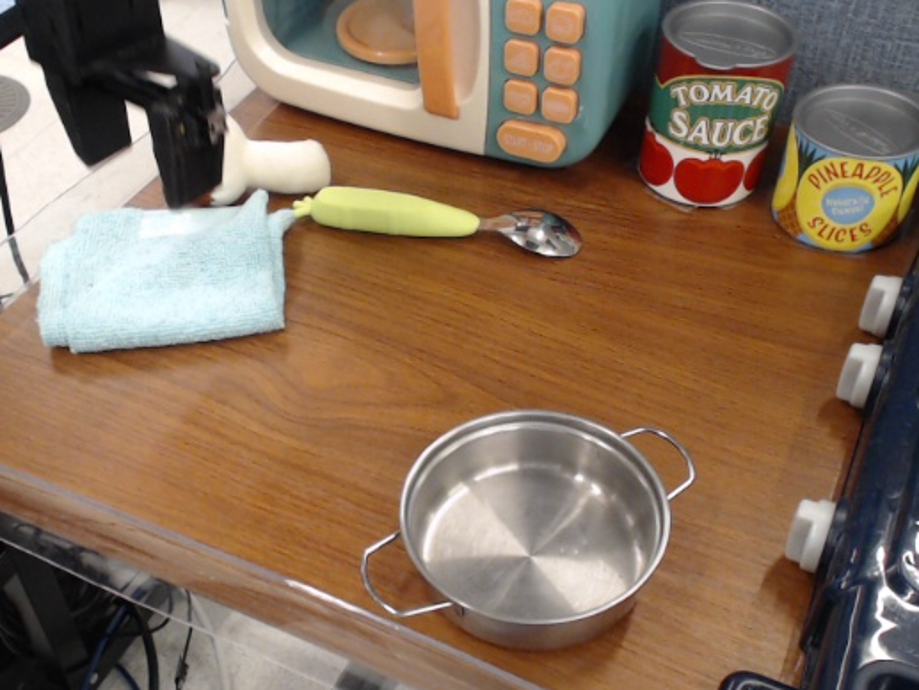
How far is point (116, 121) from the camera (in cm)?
48.6
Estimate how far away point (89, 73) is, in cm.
41.2
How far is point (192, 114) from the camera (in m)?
0.426
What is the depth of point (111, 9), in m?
0.409
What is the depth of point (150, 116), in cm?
42.8
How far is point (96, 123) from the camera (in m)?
0.478
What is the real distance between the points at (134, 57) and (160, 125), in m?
0.027
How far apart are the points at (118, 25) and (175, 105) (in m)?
0.036
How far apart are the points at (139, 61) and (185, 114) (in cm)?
2.6
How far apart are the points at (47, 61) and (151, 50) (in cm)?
3.9
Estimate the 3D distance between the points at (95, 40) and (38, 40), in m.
0.022
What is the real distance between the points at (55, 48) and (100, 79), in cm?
4.6
